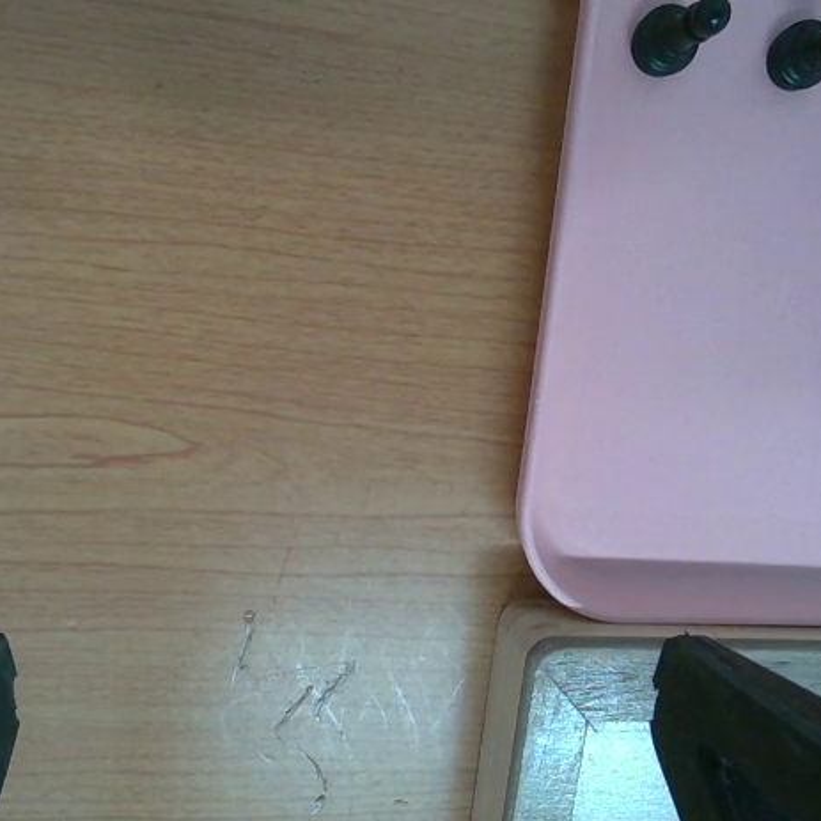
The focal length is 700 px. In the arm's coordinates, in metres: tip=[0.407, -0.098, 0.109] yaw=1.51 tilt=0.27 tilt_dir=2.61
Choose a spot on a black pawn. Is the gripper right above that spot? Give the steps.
Black pawn: pixel (807, 48)
Going straight down, the gripper lands at: (292, 489)
Gap right in the picture ≈ 0.126 m
Gap up in the picture ≈ 0.110 m
Picture right, in the arm's axes = (cos(yaw), sin(yaw)) = (cos(1.51), sin(1.51)) = (0.061, 0.998)
Picture up, in the arm's axes = (-sin(yaw), cos(yaw)) = (-0.998, 0.061)
Move = gap right * picture right + gap up * picture up = 0.126 * (0.061, 0.998) + 0.110 * (-0.998, 0.061) = (-0.102, 0.132) m
Goal = tip + move = (0.407, -0.098) + (-0.102, 0.132) = (0.305, 0.034) m
Length of the move = sqrt((-0.102)^2 + 0.132^2) = 0.167 m
Lined up (within 0.02 m)? 0.167 >= 0.02, so no
